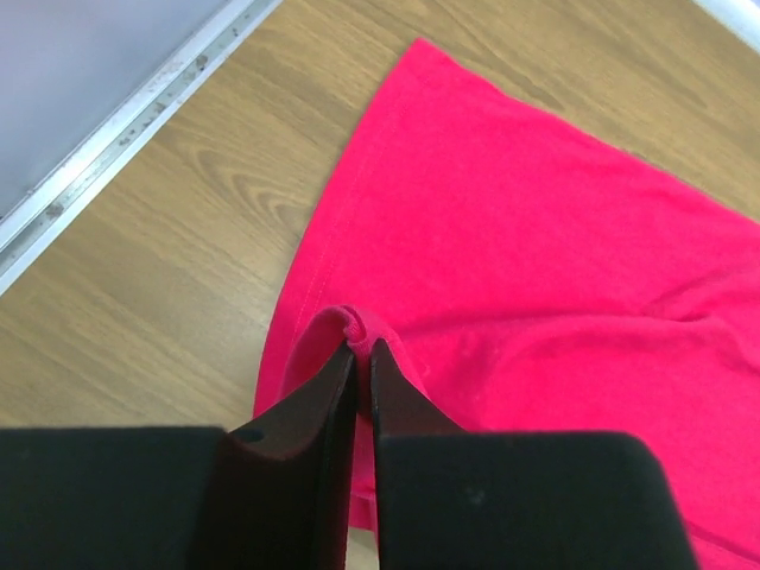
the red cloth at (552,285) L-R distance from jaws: Right by 10.7 cm.
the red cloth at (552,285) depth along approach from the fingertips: 9.7 cm.
